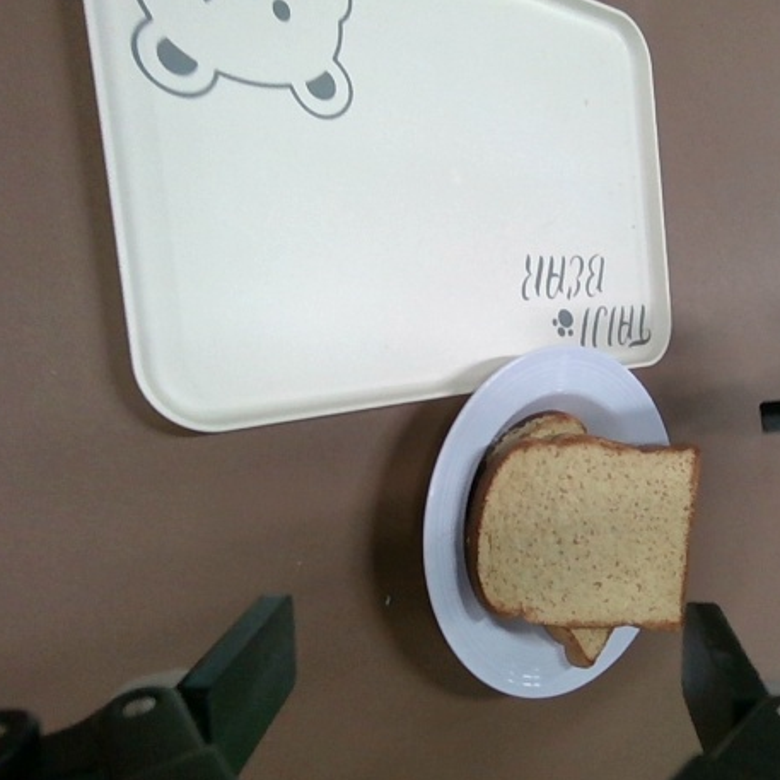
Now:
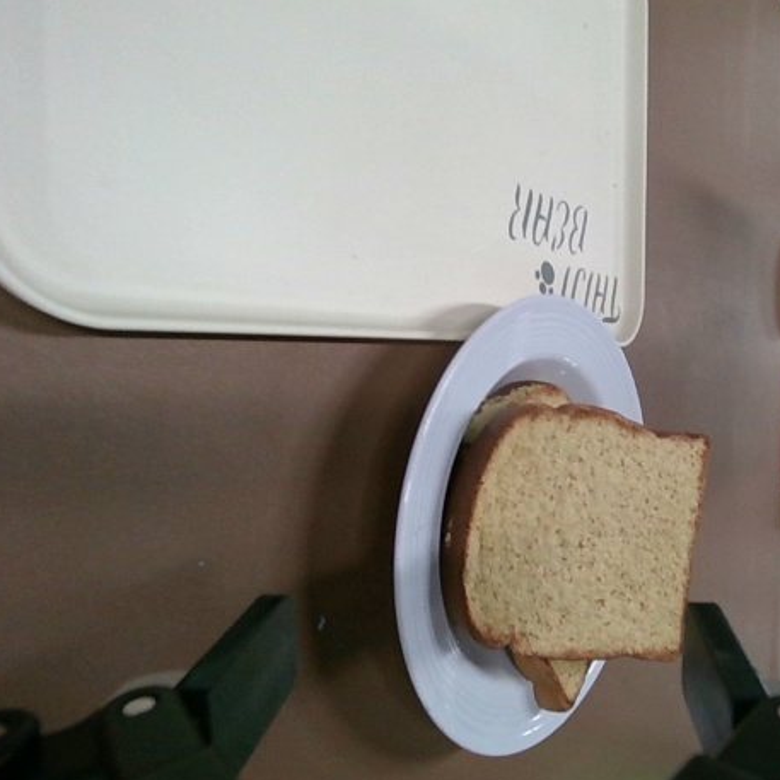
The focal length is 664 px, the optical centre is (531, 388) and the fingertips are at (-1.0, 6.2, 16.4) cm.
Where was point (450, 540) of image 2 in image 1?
[469, 541]
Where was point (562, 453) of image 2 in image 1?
[552, 473]
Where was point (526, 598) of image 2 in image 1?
[531, 582]
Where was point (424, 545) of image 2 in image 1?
[448, 545]
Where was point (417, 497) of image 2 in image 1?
[438, 512]
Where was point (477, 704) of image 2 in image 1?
[511, 660]
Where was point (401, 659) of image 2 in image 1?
[439, 627]
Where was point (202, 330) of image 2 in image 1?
[281, 420]
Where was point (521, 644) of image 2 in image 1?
[529, 615]
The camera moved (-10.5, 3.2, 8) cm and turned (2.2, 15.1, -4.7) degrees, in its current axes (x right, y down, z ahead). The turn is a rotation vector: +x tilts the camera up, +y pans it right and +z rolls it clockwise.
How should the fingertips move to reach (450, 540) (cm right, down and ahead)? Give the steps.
Same point in image 1: (469, 541)
Lens distortion: small
Without the rotation = (469, 541) rotated by (-2.2, -15.1, 4.7) degrees = (267, 566)
Disparity in x = 267 - 450 = -183 px
Pixels from centre = 267 - 531 = -264 px
Depth = (focal length * move right - pixels from centre * move ahead) / disparity = (664 * (-10.5) - (-264) * 8) / (-183) = (-6972 - (-2112)) / (-183) = -4860 / (-183) = 26.6 cm
Right of the camera = (x - centre x) * depth / focal length = (450 - 531) * 26.6 / 664 = -3.2 cm
Down from the camera = (y - centre y) * depth / focal length = (540 - 388) * 26.6 / 664 = 6.1 cm
Offset = (right, down, depth) - fingertips = (-3.2, 6.1, 26.6) - (-1.0, 6.2, 16.4) = (-2.2, -0.1, 10.2) cm
Between the fingers? no
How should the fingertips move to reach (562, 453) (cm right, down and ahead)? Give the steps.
Same point in image 1: (552, 473)
Lens distortion: small
Without the rotation = (552, 473) rotated by (-2.2, -15.1, 4.7) degrees = (365, 496)
Disparity in x = 365 - 562 = -197 px
Pixels from centre = 365 - 531 = -166 px
Depth = (focal length * move right - pixels from centre * move ahead) / disparity = (664 * (-10.5) - (-166) * 8) / (-197) = (-6972 - (-1328)) / (-197) = -5644 / (-197) = 28.6 cm
Right of the camera = (x - centre x) * depth / focal length = (562 - 531) * 28.6 / 664 = 1.3 cm
Down from the camera = (y - centre y) * depth / focal length = (453 - 388) * 28.6 / 664 = 2.8 cm
Offset = (right, down, depth) - fingertips = (1.3, 2.8, 28.6) - (-1.0, 6.2, 16.4) = (2.3, -3.4, 12.2) cm
Between the fingers? no
